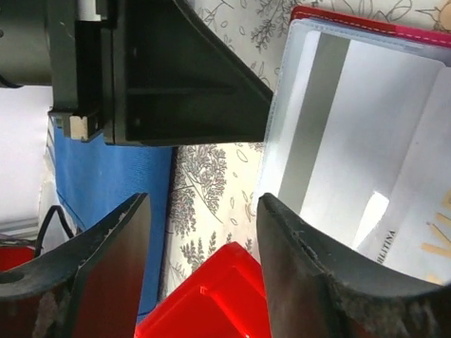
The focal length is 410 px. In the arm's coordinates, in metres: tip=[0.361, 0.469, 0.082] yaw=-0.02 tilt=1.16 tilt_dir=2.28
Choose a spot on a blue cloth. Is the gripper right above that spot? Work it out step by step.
Blue cloth: pixel (103, 173)
Going straight down, the gripper lands at: (325, 179)
Error right in the picture ≈ -0.230 m
Error up in the picture ≈ -0.030 m
Picture right, in the arm's axes = (cos(yaw), sin(yaw)) = (cos(-0.02), sin(-0.02)) = (1.000, -0.020)
Picture up, in the arm's axes = (-sin(yaw), cos(yaw)) = (0.020, 1.000)
Move = error right · picture right + error up · picture up = -0.230 · (1.000, -0.020) + (-0.030) · (0.020, 1.000) = (-0.231, -0.025) m
Target = tip + move = (0.361, 0.469) + (-0.231, -0.025) = (0.130, 0.444) m
Length of the move = √((-0.231)² + (-0.025)²) = 0.232 m
Lined up (within 0.02 m)? 0.232 ≥ 0.02, so no
